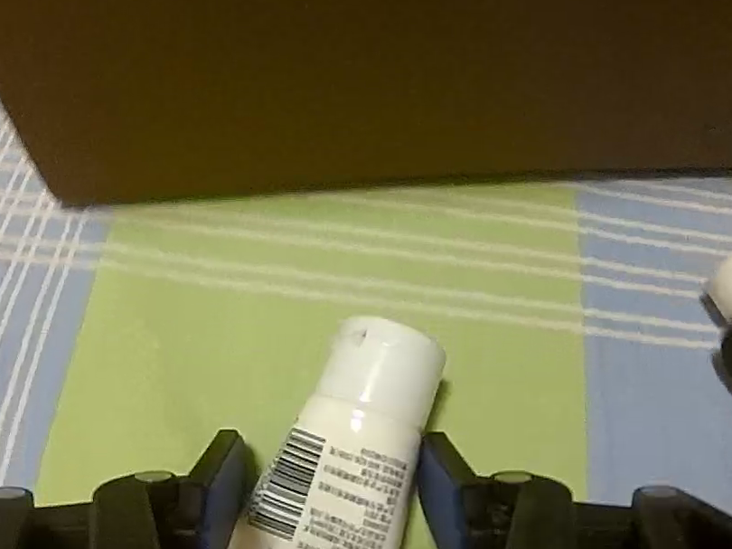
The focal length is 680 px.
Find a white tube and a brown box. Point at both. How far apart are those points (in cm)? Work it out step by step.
White tube: pixel (314, 546), depth ≈ 13.2 cm
Brown box: pixel (193, 3), depth ≈ 14.2 cm
Offset across the image ≈ 12.1 cm
Depth offset = 14.2 − 13.2 = 1.0 cm
Straight-line distance = √(offset across the image² + depth offset²) = √(12.1² + 1.0²) = 12.1 cm
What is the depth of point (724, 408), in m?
0.175
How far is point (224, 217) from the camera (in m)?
0.208
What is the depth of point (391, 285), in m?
0.197
